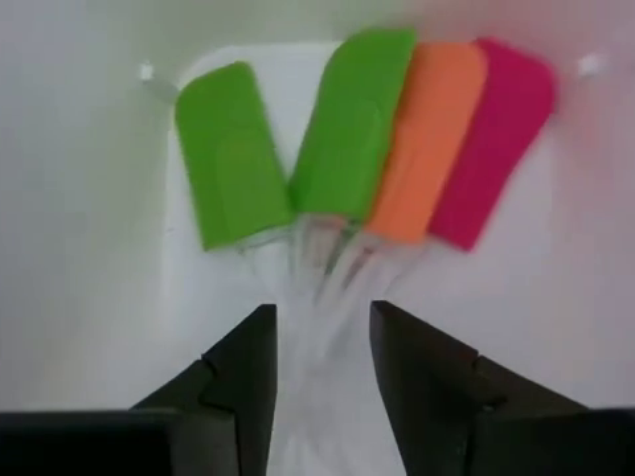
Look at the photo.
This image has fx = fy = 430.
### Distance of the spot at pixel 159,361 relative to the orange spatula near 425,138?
11.1 centimetres.

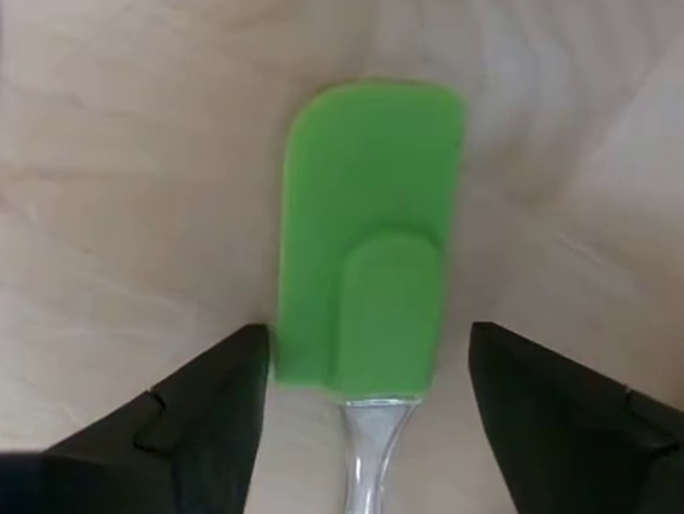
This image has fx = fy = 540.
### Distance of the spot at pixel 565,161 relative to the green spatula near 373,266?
4.3 centimetres.

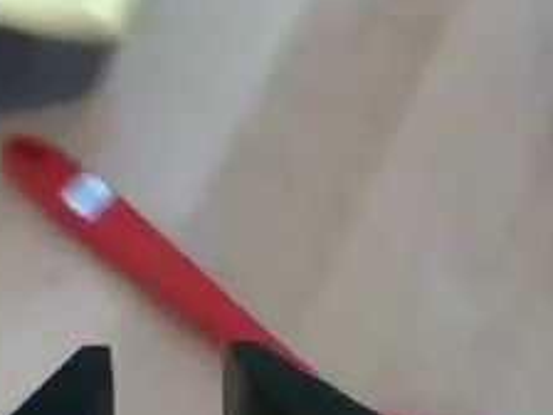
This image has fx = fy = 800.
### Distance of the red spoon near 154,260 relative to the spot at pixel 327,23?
11.9 centimetres.

